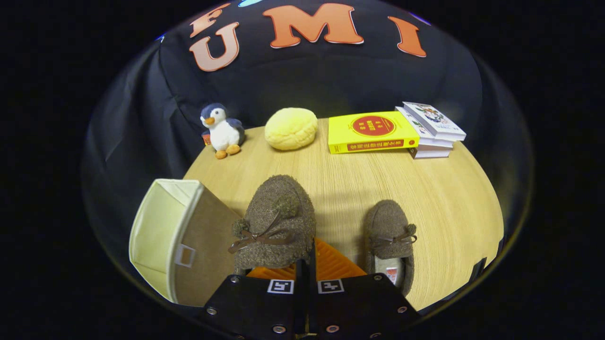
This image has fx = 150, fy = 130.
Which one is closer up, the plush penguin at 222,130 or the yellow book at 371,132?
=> The yellow book
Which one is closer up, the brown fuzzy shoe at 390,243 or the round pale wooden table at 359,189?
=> The brown fuzzy shoe
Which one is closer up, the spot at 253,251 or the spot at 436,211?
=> The spot at 253,251
